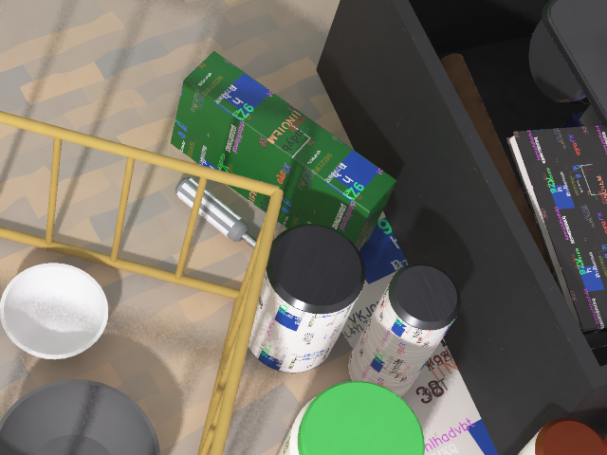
How far is the screwdriver near (x=215, y=212) from where the picture was taken? Use millimetres. A rough figure will do.
Answer:
Looks like 1099mm.
Pixel (x=446, y=151) is how far from the camera? Use millimetres. A rough figure will do.
Answer:
Roughly 1024mm.
How far does the camera sit from the bowl near (x=53, y=311)? Use millimetres. A rough figure will do.
Answer:
Roughly 1042mm.
How far is pixel (x=41, y=311) located from the screwdriver near (x=215, y=212)? Use millimetres. A rough figure will do.
Answer:
Just about 161mm.
